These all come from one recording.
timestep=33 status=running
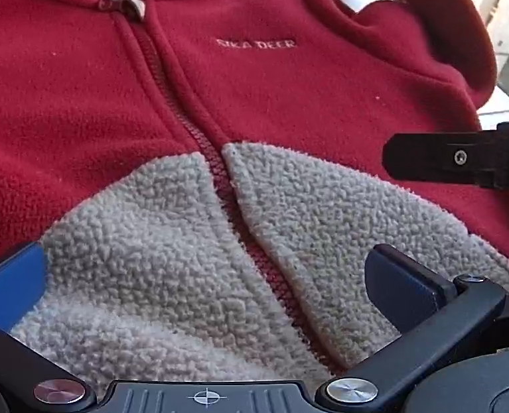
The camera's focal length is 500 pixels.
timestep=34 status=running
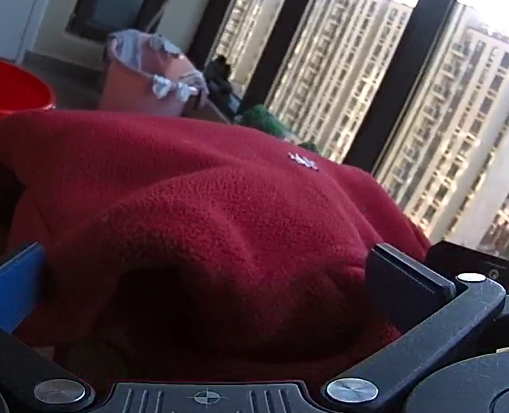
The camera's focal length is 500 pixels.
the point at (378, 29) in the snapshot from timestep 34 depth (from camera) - 59.7 inches
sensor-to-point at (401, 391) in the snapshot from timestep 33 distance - 2.8 inches
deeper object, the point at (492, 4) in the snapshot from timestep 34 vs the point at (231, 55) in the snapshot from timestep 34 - the point at (231, 55) in the snapshot from timestep 34
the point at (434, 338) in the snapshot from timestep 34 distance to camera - 3.2 inches
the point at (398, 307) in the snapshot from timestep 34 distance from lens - 4.9 inches
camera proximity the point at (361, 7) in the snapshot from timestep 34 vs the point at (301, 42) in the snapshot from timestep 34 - the point at (361, 7) in the snapshot from timestep 34
